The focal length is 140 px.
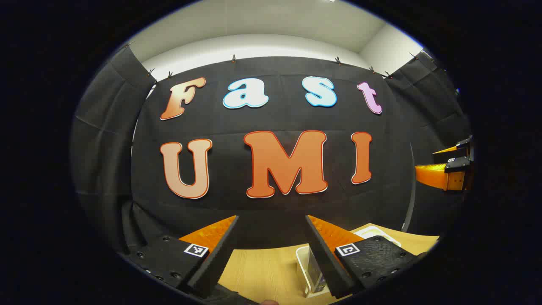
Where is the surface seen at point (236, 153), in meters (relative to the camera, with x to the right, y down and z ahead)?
(-0.142, -0.005, 0.563)

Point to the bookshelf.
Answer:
[311, 271]

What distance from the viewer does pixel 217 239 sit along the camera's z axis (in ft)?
0.28

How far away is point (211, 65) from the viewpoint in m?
0.60

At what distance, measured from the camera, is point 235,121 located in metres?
0.58

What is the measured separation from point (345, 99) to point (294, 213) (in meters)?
0.73

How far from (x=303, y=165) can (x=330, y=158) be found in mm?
140

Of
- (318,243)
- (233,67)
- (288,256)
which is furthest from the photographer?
(233,67)

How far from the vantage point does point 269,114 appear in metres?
0.58

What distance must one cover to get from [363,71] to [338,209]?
109.7cm

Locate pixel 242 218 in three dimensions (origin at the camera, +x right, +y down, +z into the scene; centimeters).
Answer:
(-12.8, 32.9, 54.9)

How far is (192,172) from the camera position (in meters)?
0.55

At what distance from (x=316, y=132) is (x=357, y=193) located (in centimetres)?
43.2

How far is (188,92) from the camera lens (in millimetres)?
578

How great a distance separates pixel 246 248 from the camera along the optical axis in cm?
54.7

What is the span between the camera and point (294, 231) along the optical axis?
560mm

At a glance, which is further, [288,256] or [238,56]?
[238,56]

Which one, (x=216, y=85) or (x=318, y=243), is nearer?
(x=318, y=243)
